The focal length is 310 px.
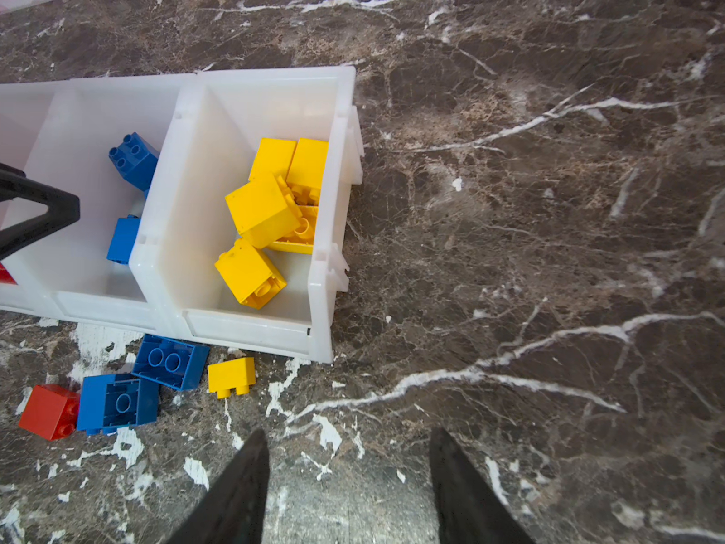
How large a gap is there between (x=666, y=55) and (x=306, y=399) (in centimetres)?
38.5

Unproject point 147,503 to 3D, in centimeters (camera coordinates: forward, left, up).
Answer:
(22.7, 16.6, -16.7)

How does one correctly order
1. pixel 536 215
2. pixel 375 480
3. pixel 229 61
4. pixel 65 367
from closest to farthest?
pixel 375 480 → pixel 536 215 → pixel 65 367 → pixel 229 61

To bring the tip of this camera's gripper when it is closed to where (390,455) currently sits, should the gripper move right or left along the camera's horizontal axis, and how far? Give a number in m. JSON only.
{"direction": "right", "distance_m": 0.025}

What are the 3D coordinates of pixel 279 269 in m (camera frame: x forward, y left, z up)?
(0.256, 0.070, 0.002)

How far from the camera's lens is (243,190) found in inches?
8.44

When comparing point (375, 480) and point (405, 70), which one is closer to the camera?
point (375, 480)

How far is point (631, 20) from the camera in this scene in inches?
10.74

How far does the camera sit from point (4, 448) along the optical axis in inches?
9.95

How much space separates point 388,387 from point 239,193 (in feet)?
0.557

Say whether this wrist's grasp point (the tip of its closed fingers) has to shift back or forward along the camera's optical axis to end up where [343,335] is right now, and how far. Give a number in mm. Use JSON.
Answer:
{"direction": "forward", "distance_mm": 145}

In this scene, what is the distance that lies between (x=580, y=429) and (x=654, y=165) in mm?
190

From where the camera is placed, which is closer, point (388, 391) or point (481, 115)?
point (388, 391)

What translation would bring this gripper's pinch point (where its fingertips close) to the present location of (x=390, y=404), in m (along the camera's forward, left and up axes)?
(0.128, -0.025, -0.039)

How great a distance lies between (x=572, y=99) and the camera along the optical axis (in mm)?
262

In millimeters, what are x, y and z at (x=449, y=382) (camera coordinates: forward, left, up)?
(221, -61, -74)

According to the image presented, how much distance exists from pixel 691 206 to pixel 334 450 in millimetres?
302

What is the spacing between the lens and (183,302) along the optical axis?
0.210 m

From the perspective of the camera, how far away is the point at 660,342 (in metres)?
0.212

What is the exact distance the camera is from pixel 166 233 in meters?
0.191

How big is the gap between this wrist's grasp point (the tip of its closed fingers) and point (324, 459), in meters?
0.148

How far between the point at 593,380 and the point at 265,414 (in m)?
0.231

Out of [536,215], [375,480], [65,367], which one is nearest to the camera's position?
[375,480]

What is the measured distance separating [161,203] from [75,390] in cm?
19.6

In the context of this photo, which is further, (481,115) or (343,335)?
(481,115)

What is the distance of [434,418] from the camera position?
0.217 meters

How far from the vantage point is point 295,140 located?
0.846ft
